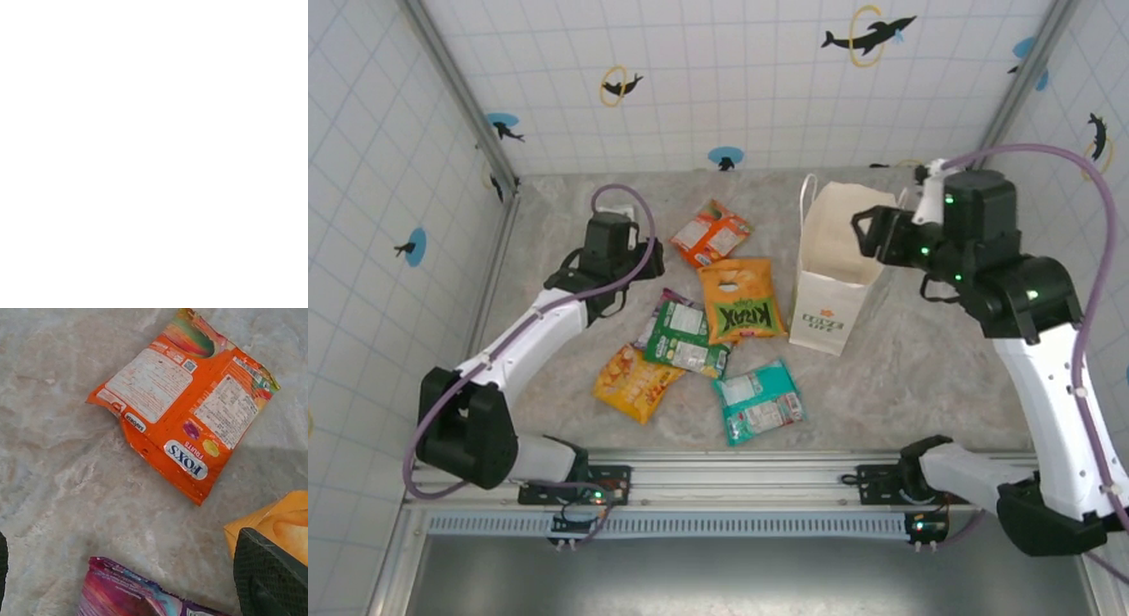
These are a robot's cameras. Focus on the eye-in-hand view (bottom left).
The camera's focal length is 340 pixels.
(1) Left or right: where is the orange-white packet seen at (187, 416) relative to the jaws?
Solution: right
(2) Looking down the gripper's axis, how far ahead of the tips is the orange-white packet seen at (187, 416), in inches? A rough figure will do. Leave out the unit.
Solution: 8
